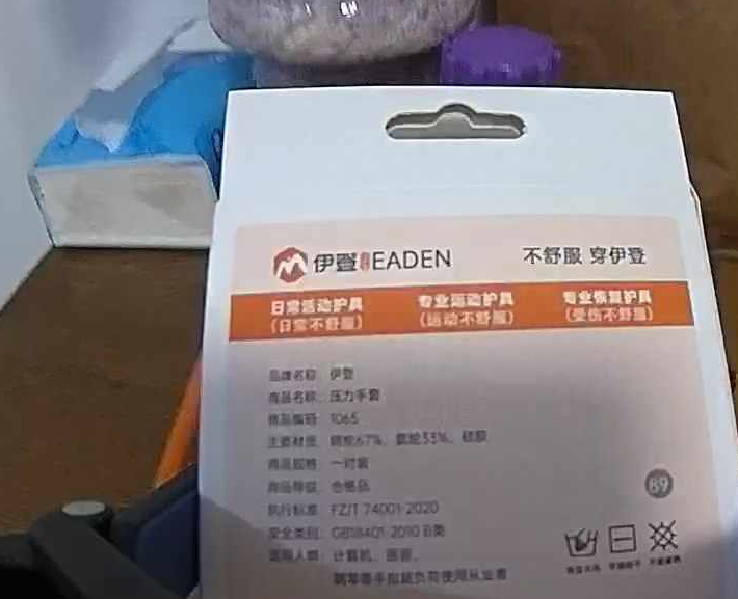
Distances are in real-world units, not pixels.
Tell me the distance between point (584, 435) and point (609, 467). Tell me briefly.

My estimate is 0.7 cm.

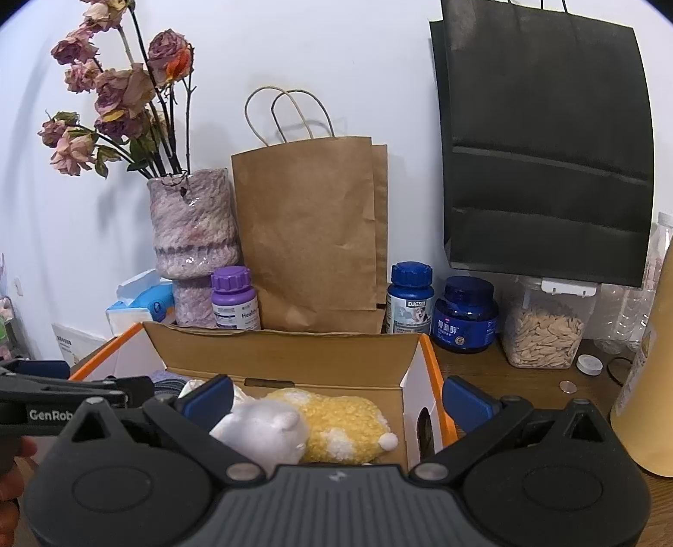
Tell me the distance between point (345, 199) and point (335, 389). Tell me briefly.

My estimate is 21.8 cm.

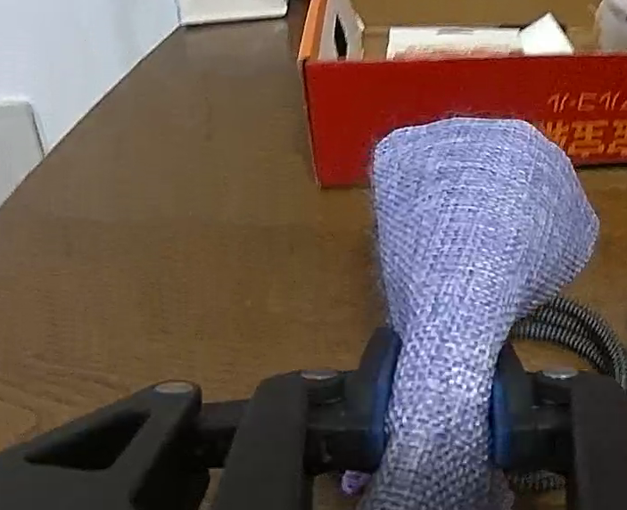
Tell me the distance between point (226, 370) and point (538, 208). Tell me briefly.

My estimate is 14.2 cm.

